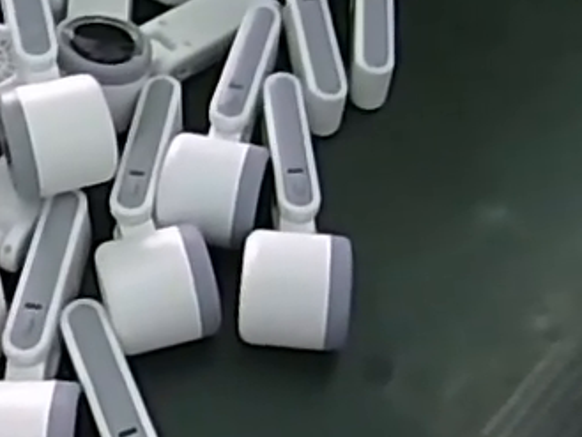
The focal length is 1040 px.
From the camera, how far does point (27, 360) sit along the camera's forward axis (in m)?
0.491

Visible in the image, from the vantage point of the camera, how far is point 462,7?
0.714 metres

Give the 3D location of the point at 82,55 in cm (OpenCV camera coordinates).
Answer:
(-12.0, -9.4, 58.6)

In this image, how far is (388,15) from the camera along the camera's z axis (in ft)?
2.095

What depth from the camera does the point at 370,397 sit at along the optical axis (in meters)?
0.565

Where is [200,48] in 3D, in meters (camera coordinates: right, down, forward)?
(-0.056, -0.104, 0.629)

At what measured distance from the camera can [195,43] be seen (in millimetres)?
632

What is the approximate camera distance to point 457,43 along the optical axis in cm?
69.5

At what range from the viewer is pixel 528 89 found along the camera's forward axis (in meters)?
0.660

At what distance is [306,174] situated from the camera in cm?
56.3

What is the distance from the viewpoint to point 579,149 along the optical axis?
634 mm
